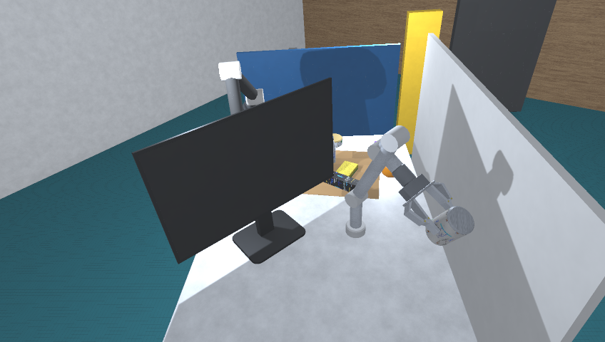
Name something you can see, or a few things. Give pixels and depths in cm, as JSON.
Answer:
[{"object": "can", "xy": [451, 226], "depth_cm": 85.0}, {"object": "sponge", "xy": [347, 168], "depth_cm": 148.7}, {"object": "monitor", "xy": [242, 174], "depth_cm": 102.8}]

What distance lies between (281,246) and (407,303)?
0.429 meters

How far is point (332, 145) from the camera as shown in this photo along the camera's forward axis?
123.7 centimetres

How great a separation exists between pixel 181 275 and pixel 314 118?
165.6cm

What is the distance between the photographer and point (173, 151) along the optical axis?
858mm

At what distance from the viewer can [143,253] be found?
2461 millimetres

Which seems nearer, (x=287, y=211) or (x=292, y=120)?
(x=292, y=120)

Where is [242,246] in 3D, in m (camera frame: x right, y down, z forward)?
(-0.204, 0.255, 1.187)

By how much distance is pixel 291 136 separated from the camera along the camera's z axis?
1.091m

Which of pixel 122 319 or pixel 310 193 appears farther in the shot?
pixel 122 319

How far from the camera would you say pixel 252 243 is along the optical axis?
1194mm

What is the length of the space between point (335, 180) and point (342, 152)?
10.32 inches

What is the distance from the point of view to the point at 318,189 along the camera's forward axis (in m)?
1.422

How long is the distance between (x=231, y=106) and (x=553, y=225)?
97.1 centimetres

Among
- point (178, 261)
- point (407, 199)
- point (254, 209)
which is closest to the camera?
point (407, 199)

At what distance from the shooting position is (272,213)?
1.311 m

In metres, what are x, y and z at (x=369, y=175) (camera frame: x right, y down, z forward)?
(0.194, 0.013, 1.008)

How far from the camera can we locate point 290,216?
128.8cm
